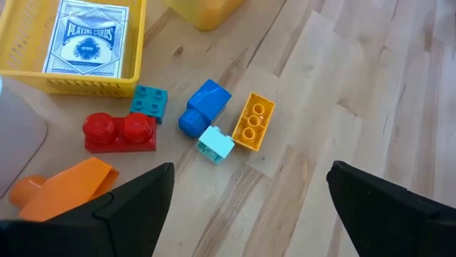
Prompt: If this photo were rotated 90 degrees clockwise, would the yellow rectangular plastic brick at (254,121) be below or above the blue brick at (149,102)?
(A) below
(B) above
Response: (A) below

Prompt: From the camera's view, can you rule out the blue brick at (149,102) being to the right of the yellow rectangular plastic brick at (254,121)?
(A) yes
(B) no
Response: (A) yes

